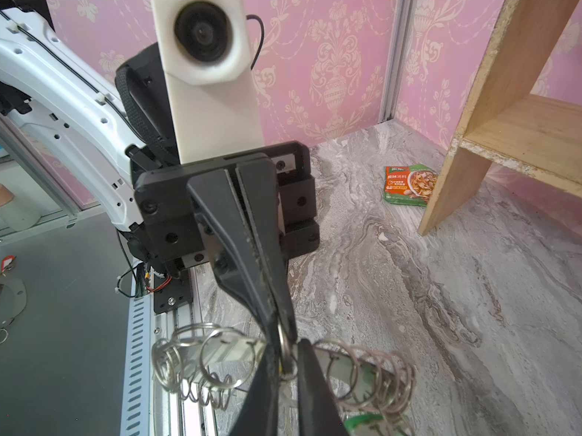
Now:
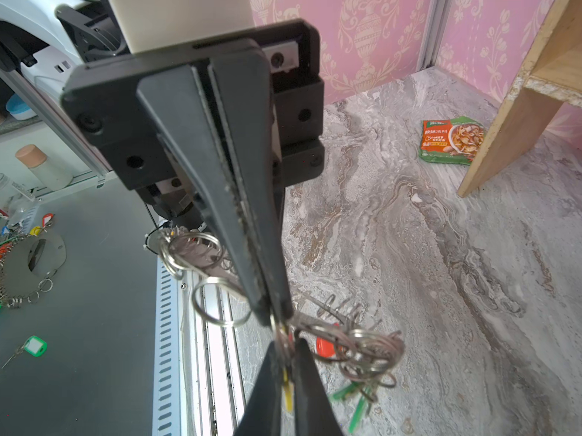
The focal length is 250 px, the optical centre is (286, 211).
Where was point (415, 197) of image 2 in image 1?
[381, 236]
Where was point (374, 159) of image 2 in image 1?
[344, 200]
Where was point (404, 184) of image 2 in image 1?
[371, 224]
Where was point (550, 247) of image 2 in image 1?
[498, 280]
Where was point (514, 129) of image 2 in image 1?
[458, 178]
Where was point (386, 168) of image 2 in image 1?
[355, 209]
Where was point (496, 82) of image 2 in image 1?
[444, 135]
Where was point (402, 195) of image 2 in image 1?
[370, 234]
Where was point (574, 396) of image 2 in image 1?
[528, 421]
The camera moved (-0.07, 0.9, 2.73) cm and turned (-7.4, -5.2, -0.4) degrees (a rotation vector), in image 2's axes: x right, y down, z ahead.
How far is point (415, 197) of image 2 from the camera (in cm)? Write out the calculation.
Same point in image 1: (381, 236)
Lens distortion: small
With the camera's turn undone = (381, 236) rotated by (7.4, 5.2, 0.4) degrees = (407, 205)
Disparity in x = 407 - 415 = -8 px, too small to triangulate
Depth ≈ 48.5 cm
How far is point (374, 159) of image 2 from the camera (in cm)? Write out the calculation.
Same point in image 1: (344, 200)
Lens distortion: small
With the camera's turn undone = (344, 200) rotated by (7.4, 5.2, 0.4) degrees = (370, 167)
Disparity in y = 167 - 159 = 8 px, too small to triangulate
Depth ≈ 56.3 cm
